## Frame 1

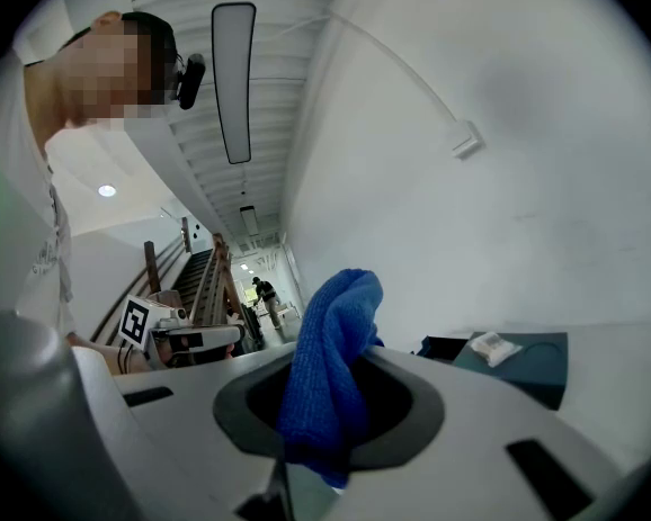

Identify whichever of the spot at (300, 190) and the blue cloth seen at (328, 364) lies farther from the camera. the spot at (300, 190)
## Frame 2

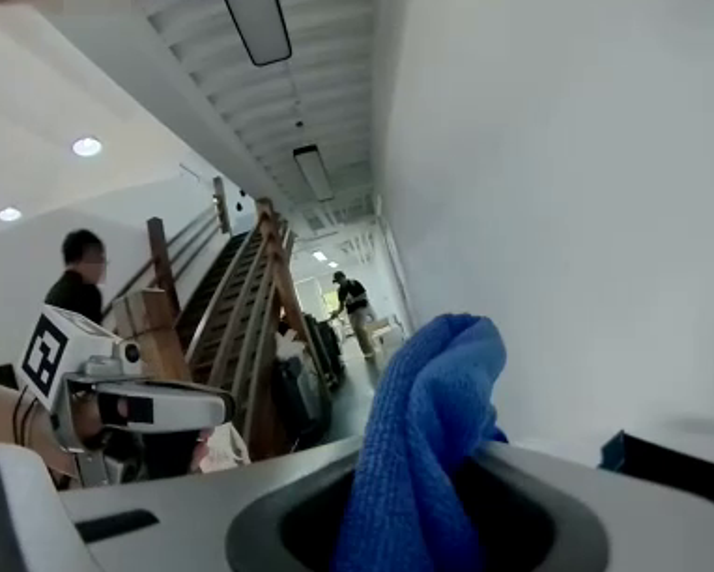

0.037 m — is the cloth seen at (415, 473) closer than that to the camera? no
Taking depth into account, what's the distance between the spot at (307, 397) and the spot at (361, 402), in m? 0.74 m
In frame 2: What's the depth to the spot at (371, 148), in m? 2.83 m
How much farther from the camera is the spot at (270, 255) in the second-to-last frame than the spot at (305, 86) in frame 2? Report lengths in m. 2.68 m
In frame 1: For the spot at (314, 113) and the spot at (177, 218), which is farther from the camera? the spot at (177, 218)
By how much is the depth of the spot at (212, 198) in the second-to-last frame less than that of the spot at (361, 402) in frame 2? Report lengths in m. 0.76 m
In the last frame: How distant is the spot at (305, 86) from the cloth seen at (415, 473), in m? 2.27 m
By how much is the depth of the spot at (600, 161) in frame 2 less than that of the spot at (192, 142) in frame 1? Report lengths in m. 0.80 m
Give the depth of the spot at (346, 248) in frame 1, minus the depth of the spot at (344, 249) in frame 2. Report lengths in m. -3.50 m
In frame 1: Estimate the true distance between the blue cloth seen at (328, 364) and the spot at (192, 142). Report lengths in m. 1.94 m
